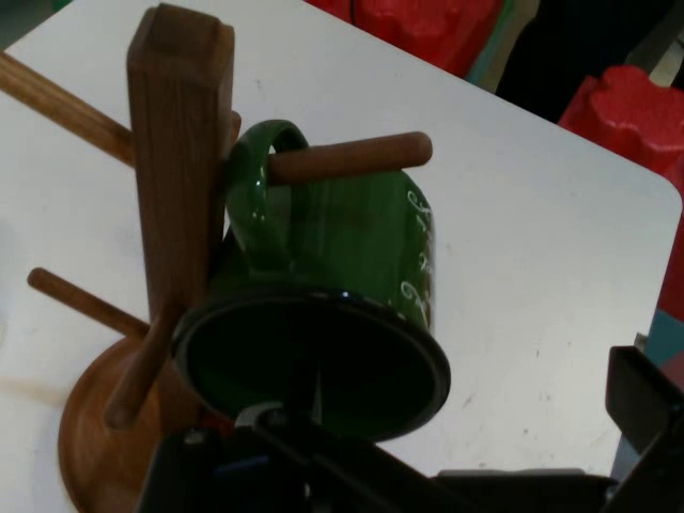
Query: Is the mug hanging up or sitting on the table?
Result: Hanging up
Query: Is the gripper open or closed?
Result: It looks open
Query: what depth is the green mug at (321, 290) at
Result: approximately 183 mm
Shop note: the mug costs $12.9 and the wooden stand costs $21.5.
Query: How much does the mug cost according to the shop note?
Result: The mug costs $12.9.
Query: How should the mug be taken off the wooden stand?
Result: Gently slide its handle off the peg
